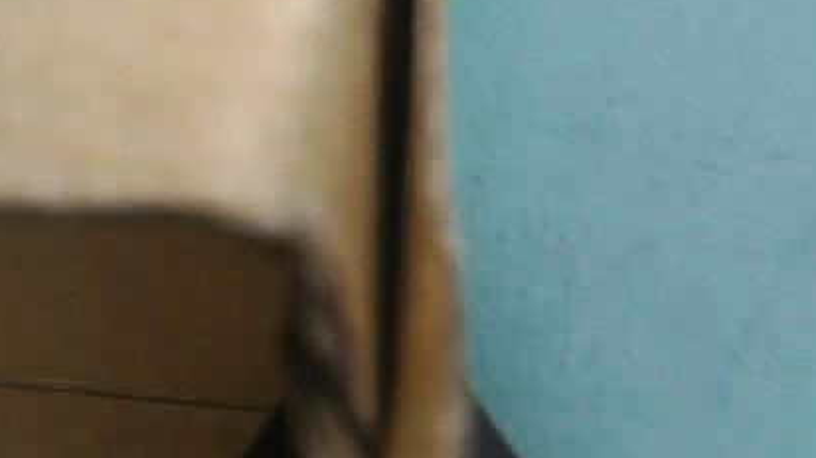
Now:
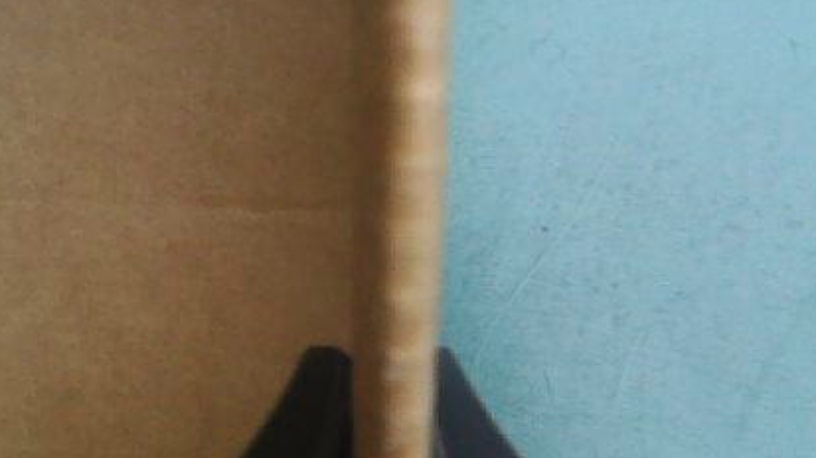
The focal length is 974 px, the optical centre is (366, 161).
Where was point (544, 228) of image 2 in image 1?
[480, 177]
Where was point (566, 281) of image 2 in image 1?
[506, 236]
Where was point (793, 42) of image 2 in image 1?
out of view
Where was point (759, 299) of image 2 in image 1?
[738, 244]
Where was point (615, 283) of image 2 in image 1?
[564, 235]
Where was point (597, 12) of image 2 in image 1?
out of view
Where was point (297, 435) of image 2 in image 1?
on the gripper
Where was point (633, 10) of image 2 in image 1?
out of view
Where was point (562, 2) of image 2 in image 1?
out of view
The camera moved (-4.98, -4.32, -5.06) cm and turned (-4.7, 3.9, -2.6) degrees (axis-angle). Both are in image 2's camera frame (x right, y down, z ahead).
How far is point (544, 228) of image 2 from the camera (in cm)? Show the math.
In image 1: (480, 177)
Lens distortion: small
With the camera's turn undone = (480, 177) rotated by (4.7, -3.9, 2.6) degrees = (414, 101)
Parallax in x = 414 − 544 = -130 px
Pixels from centre = 414 − 366 = 48 px
Depth = (focal length × move right − pixels from centre × move ahead) ÷ parallax = (974 × (-4.98) − 48 × (-5.06)) ÷ (-130) = (-4850.52 − (-242.88)) ÷ (-130) = -4607.64 ÷ (-130) = 35.4 cm
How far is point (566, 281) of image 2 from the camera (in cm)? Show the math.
In image 1: (506, 236)
Lens distortion: small
With the camera's turn undone = (506, 236) rotated by (4.7, -3.9, 2.6) degrees = (437, 160)
Parallax in x = 437 − 566 = -129 px
Pixels from centre = 437 − 366 = 71 px
Depth = (focal length × move right − pixels from centre × move ahead) ÷ parallax = (974 × (-4.98) − 71 × (-5.06)) ÷ (-129) = (-4850.52 − (-359.26)) ÷ (-129) = -4491.26 ÷ (-129) = 34.8 cm
